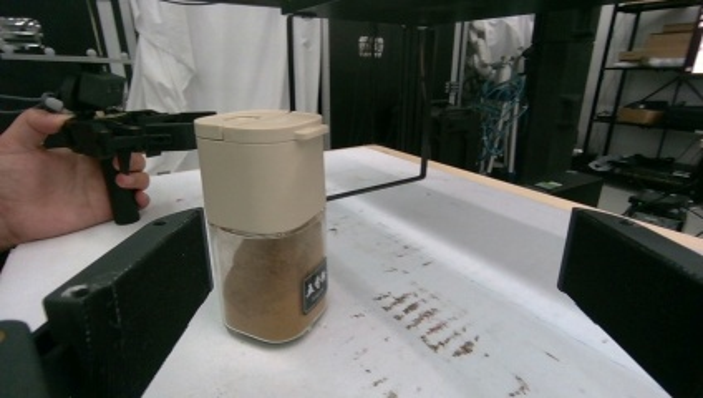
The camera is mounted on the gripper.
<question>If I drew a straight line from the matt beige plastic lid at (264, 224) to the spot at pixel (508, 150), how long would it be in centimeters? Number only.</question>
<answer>246.2</answer>
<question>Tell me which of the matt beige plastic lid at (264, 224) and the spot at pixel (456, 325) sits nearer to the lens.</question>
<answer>matt beige plastic lid at (264, 224)</answer>
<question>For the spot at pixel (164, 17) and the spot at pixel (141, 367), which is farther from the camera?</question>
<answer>spot at pixel (164, 17)</answer>
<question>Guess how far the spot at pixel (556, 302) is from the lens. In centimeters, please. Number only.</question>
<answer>24.6</answer>
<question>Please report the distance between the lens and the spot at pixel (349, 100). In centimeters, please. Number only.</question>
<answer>205.1</answer>
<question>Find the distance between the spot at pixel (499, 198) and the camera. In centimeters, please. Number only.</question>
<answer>43.8</answer>
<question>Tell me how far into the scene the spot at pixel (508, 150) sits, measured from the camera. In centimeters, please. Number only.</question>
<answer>236.8</answer>
